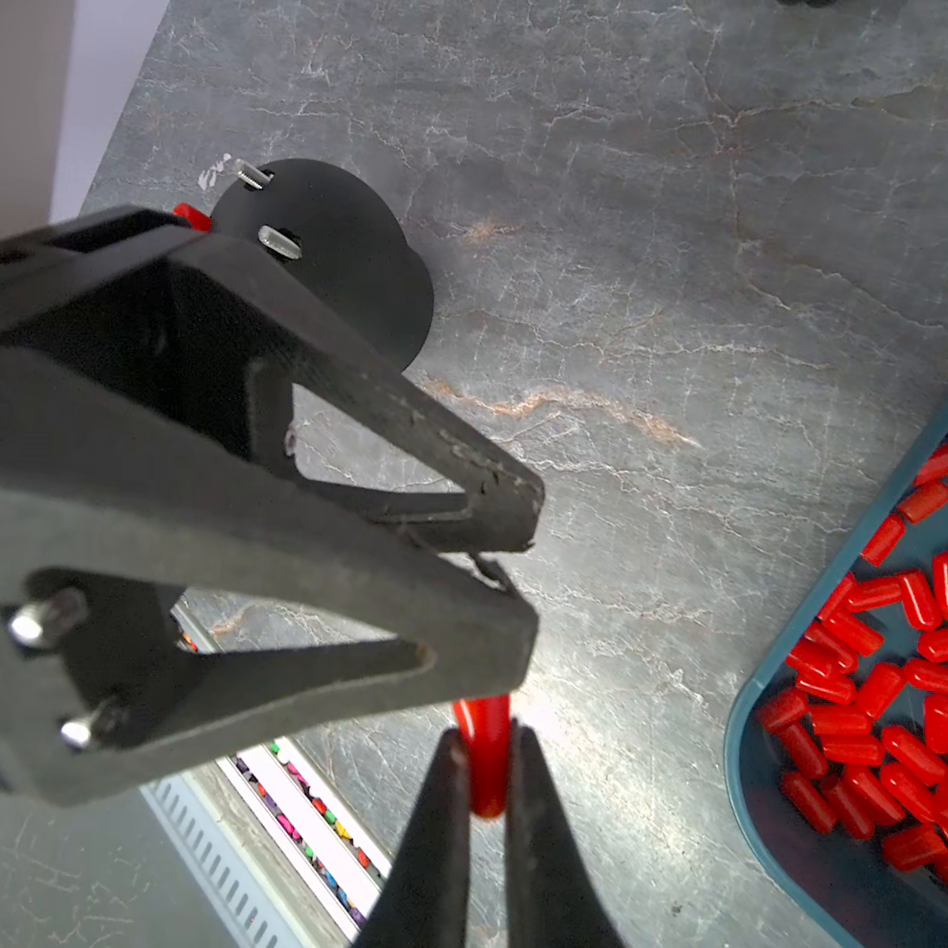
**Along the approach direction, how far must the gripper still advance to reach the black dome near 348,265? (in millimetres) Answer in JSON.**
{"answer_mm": 220}

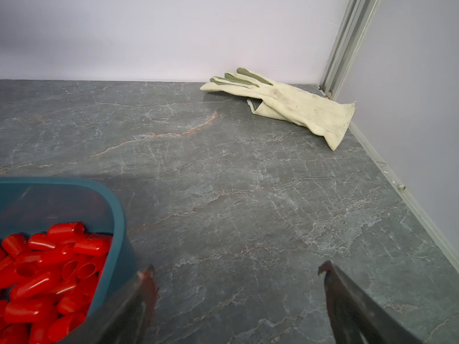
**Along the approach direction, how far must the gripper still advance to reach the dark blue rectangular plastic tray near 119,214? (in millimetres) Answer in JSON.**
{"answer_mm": 36}

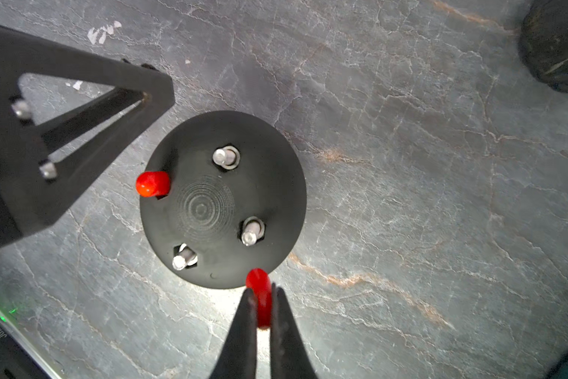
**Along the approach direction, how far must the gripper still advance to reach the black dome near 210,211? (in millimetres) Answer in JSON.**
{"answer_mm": 45}

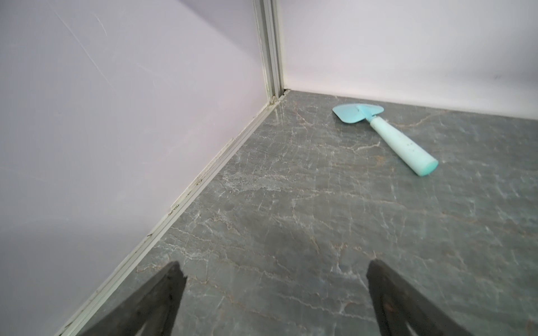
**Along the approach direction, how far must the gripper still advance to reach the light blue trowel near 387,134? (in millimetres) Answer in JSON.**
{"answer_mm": 202}

